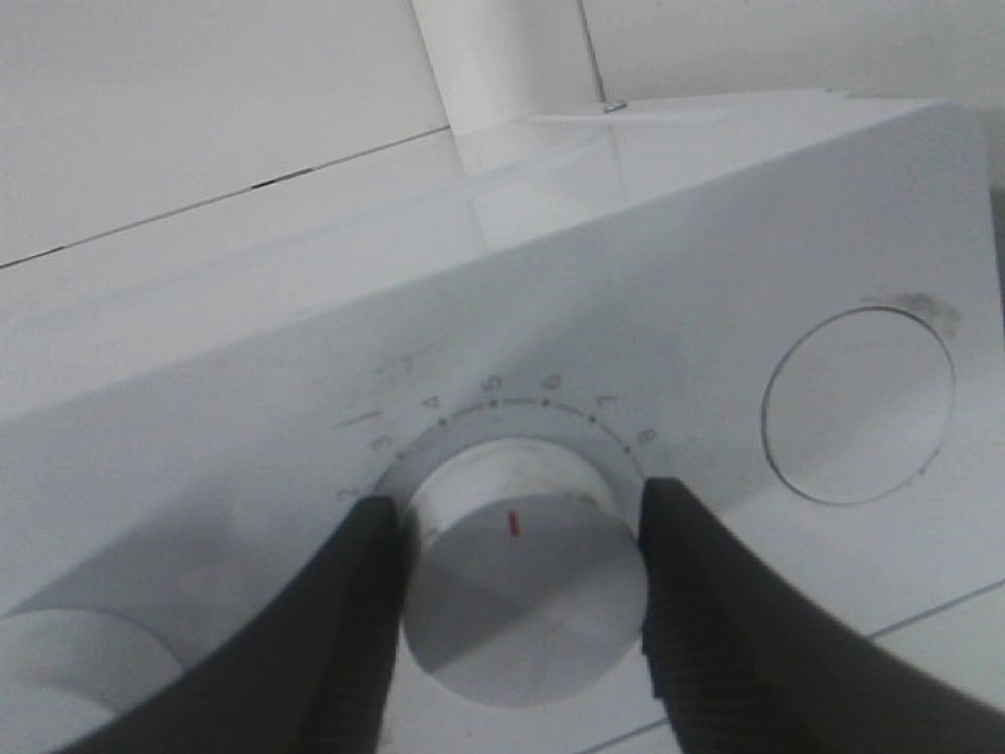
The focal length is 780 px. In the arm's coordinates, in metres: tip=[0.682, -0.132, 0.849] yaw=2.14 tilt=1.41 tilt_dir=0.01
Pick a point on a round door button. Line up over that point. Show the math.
Round door button: at (861, 406)
Where the gripper would land: (504, 550)
Error right in the image ≈ -0.005 m (measured parallel to the ground, though from here the point appears right of the landing spot)
Error up in the image ≈ -0.008 m (measured parallel to the ground, though from here the point appears above the landing spot)
Image right, in the arm's axes = (cos(yaw), sin(yaw)) = (cos(2.14), sin(2.14)) = (-0.539, 0.842)
Image up, in the arm's axes = (-sin(yaw), cos(yaw)) = (-0.842, -0.539)
Move = error right · image right + error up · image up = -0.005 · (-0.539, 0.842) + (-0.008) · (-0.842, -0.539) = (0.009, 0.000) m
Goal = tip + move = (0.682, -0.132) + (0.009, 0.000) = (0.691, -0.132) m
Length of the move = √(0.009² + 0.000²) = 0.009 m
Lined up before the move (within 0.02 m)? 0.009 < 0.02, so yes
